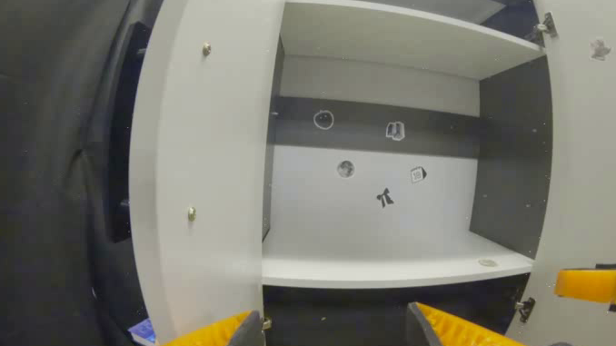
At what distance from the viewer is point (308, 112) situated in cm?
63.7

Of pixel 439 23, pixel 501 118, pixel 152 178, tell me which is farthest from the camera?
pixel 501 118

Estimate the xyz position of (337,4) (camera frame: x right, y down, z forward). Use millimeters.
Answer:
(44, -317, 407)

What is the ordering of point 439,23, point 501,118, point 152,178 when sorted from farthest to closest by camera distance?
point 501,118 → point 439,23 → point 152,178

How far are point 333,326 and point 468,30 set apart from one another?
75.7cm

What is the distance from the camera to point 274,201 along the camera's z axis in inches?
25.24

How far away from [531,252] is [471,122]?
1.260ft

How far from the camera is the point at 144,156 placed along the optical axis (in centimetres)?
11.6

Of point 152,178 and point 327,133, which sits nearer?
point 152,178

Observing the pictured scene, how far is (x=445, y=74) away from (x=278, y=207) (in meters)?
0.549

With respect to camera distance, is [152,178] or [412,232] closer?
[152,178]

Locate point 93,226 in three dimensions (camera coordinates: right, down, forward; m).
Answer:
(-0.653, 0.186, 0.687)

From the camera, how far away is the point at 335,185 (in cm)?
63.8

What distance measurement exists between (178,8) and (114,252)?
0.877 m

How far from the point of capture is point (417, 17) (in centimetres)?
40.7

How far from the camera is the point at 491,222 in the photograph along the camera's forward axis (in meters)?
0.589

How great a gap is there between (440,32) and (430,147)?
1.001ft

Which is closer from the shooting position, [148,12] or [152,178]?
[152,178]

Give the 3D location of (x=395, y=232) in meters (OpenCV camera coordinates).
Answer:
(0.202, 0.160, 0.640)

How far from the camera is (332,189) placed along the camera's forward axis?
2.094 ft

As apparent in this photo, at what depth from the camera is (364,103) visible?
63.4 cm

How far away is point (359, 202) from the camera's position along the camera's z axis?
639mm

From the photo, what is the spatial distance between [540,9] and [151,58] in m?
0.725
